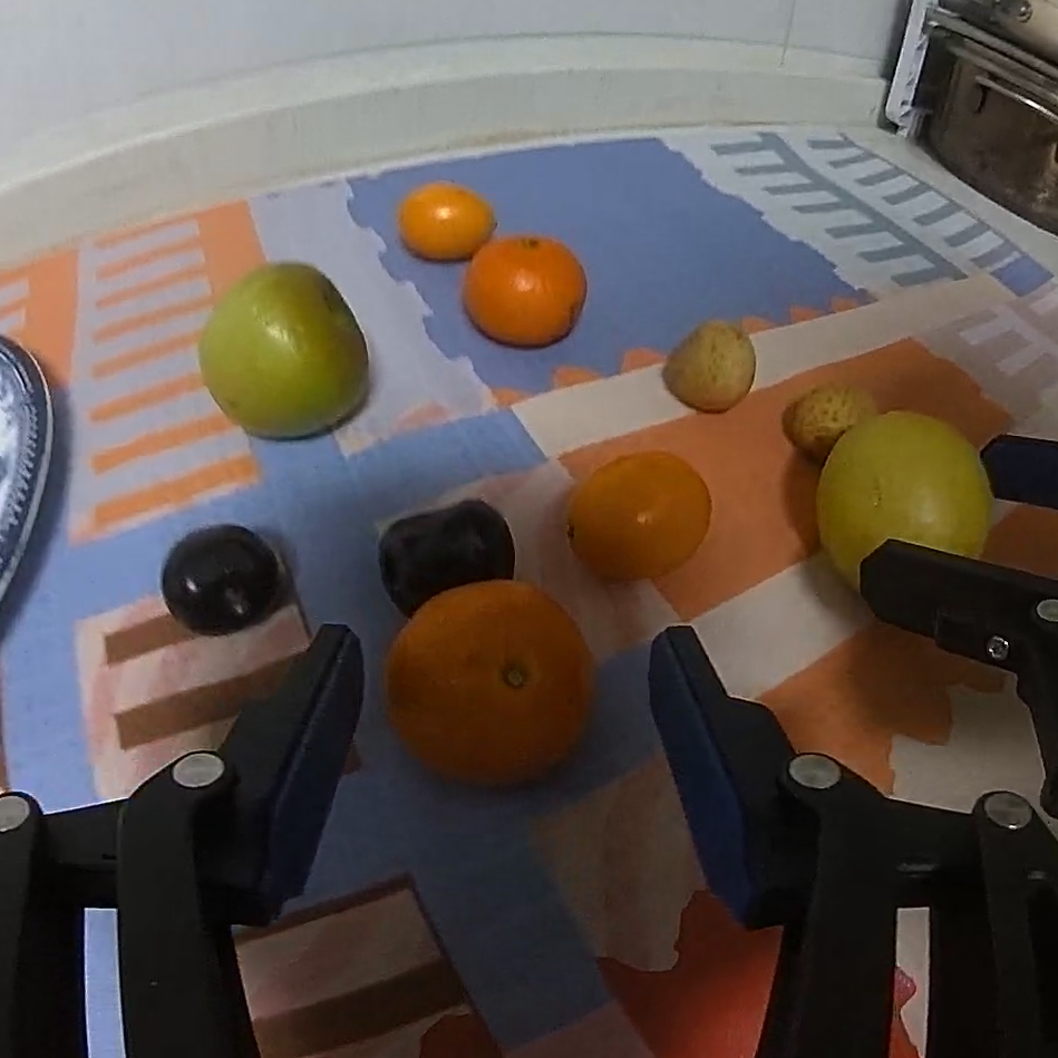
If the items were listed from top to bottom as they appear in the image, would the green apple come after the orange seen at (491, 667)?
no

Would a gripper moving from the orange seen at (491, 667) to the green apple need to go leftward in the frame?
yes

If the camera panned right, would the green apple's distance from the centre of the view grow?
yes

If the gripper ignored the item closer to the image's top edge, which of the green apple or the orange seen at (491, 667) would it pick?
the orange

